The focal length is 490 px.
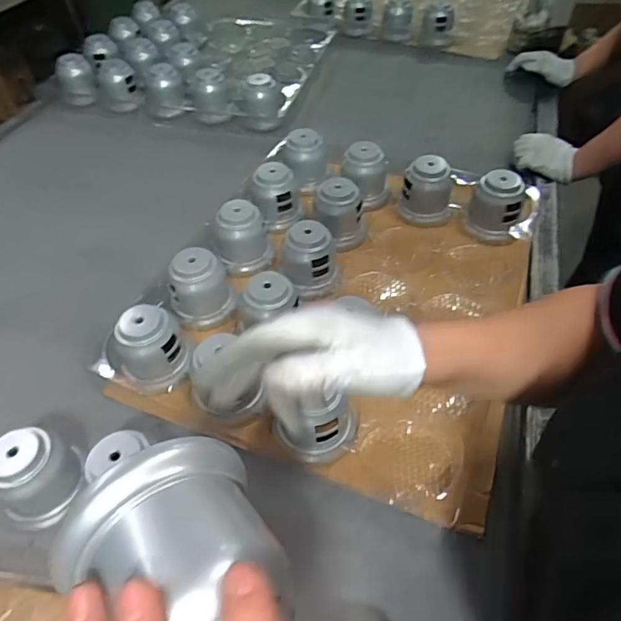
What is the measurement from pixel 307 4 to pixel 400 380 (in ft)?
4.599

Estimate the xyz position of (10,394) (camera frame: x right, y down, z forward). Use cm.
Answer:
(-42.8, 11.9, 70.0)

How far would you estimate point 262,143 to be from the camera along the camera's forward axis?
1.014 metres

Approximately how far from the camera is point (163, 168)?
1.082m

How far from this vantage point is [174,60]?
3.747ft

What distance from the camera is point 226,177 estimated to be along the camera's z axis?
3.538 feet

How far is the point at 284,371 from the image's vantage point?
0.272 m

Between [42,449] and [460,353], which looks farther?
[42,449]

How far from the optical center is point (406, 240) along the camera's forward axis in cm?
77.0

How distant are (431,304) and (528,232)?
0.739 ft

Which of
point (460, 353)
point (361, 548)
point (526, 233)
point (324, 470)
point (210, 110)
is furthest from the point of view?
point (210, 110)

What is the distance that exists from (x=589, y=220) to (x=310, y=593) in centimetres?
143.7

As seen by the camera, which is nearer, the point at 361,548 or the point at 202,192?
the point at 361,548

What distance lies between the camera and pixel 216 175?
1.078 m

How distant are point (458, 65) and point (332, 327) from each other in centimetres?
122.4

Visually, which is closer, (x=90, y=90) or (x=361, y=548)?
(x=361, y=548)

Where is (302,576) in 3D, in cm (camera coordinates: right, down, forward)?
(-0.8, 23.9, 44.2)

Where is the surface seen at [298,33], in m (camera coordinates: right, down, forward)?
(-0.033, -0.753, 1.318)

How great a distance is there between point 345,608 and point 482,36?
1.426m

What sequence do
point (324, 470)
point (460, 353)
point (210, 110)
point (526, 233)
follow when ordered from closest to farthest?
point (460, 353)
point (324, 470)
point (526, 233)
point (210, 110)

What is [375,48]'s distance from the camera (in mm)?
1333

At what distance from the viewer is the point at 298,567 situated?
44.6 cm

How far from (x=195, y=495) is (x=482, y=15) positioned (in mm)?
1605
